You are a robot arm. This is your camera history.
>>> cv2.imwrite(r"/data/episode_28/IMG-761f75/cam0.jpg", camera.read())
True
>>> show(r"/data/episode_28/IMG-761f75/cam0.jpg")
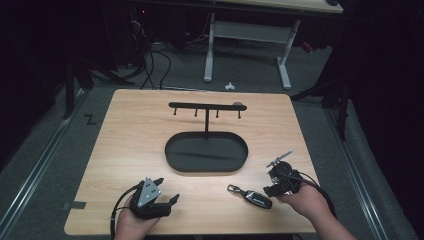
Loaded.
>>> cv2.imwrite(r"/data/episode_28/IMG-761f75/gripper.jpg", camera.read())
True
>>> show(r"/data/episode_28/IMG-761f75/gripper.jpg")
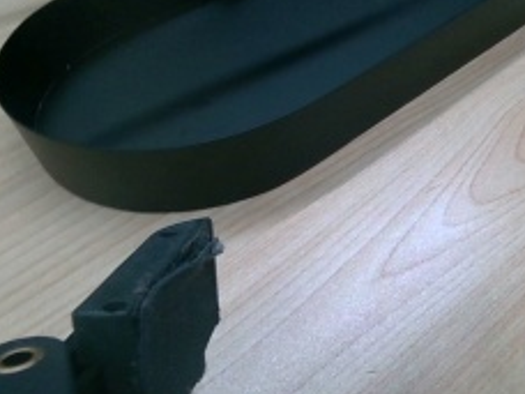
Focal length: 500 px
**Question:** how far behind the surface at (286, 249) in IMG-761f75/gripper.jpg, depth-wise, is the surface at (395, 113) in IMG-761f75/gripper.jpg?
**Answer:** Along the optical axis, the surface at (395, 113) in IMG-761f75/gripper.jpg is offset behind the surface at (286, 249) in IMG-761f75/gripper.jpg by 3.9 centimeters.

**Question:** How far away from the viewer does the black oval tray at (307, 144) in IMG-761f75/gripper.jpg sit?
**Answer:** From the lens, the black oval tray at (307, 144) in IMG-761f75/gripper.jpg is about 18.6 centimeters away.

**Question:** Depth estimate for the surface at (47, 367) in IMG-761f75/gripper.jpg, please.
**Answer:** From the lens, the surface at (47, 367) in IMG-761f75/gripper.jpg is about 6.6 centimeters away.

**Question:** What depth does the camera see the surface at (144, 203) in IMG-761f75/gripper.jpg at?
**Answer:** The range from the camera to the surface at (144, 203) in IMG-761f75/gripper.jpg is 18.9 centimeters.

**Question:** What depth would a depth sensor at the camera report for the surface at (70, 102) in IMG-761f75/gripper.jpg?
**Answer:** The depth of the surface at (70, 102) in IMG-761f75/gripper.jpg is 24.6 centimeters.

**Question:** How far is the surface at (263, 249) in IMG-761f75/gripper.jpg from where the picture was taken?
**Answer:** The depth of the surface at (263, 249) in IMG-761f75/gripper.jpg is 17.3 centimeters.

